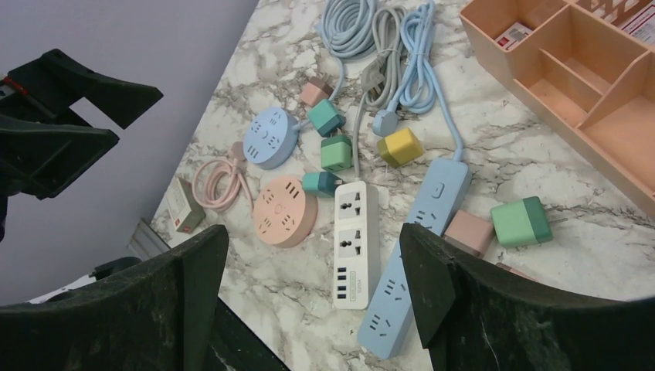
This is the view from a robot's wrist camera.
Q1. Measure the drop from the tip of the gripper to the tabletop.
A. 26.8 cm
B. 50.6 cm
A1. A

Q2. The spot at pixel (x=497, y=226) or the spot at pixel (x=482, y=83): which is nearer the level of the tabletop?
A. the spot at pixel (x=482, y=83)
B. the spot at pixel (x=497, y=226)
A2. A

